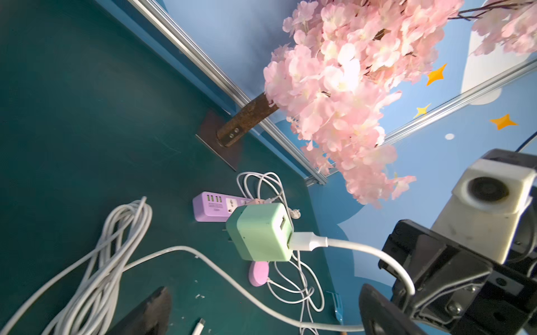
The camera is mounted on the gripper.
Question: If the green charger and the purple power strip were towed in a line straight toward the camera, would the green charger be in front?
[A] yes [B] no
Answer: [A] yes

Question: If the camera were focused on the green charger, would switching to the purple power strip mean focusing farther away?
[A] no [B] yes
Answer: [B] yes

